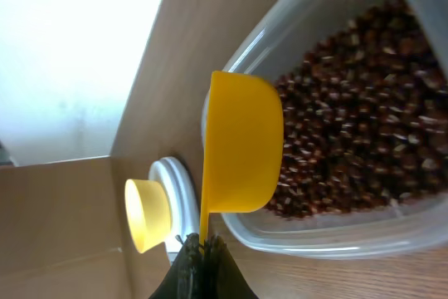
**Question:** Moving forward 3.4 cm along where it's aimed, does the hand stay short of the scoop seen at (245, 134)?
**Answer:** No

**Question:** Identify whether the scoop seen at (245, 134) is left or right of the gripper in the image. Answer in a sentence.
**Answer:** From the hand's current position, the scoop seen at (245, 134) is to the right.

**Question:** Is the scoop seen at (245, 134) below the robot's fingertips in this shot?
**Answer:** No.

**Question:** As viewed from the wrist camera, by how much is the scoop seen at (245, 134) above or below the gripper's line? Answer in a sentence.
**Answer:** In the eye-in-hand camera, the up/down gap between the gripper's aim and the scoop seen at (245, 134) is 3.4 cm up.

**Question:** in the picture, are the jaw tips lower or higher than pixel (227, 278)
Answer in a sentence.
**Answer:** In the picture, the jaw tips appear higher than pixel (227, 278).

